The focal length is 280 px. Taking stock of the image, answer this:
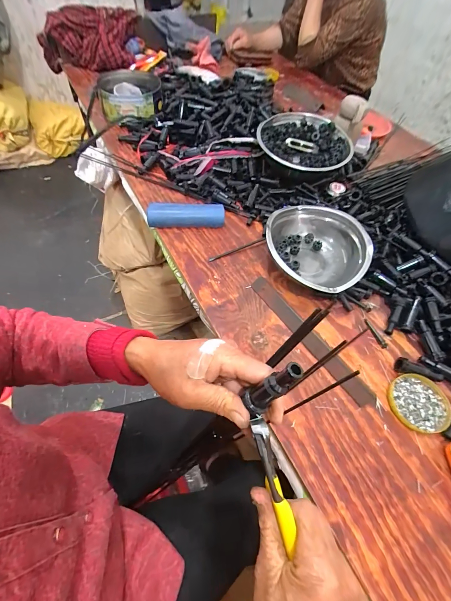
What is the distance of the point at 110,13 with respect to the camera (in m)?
1.044

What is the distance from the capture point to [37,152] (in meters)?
1.947

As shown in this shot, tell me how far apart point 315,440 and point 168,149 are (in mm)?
782

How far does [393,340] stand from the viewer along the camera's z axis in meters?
0.485

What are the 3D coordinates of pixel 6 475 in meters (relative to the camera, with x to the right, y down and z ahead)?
(-0.159, 0.127, 0.186)

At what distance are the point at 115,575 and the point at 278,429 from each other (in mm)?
266

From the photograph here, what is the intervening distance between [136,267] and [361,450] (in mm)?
891

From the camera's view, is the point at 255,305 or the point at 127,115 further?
the point at 127,115

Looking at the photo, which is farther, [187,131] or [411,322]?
[187,131]

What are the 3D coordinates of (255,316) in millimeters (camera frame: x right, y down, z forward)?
(51, 31, 492)

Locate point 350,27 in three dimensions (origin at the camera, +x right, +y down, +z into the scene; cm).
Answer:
(50.1, -110.9, 121.4)

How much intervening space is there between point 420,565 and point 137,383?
38.6 cm

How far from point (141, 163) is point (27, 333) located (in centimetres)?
56.8

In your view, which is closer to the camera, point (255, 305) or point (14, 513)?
point (14, 513)

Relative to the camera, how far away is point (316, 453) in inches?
14.49

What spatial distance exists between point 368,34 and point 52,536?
184.4cm

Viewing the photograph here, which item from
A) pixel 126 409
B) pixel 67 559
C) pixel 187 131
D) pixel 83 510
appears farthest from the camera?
pixel 187 131

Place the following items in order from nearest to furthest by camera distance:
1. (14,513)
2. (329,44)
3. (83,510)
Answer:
(14,513), (83,510), (329,44)

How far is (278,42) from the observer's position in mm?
1392

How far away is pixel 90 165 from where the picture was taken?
80.9cm

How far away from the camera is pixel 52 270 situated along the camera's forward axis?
60.74 inches

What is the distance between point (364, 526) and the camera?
1.067 ft

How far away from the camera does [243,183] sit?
0.691 meters
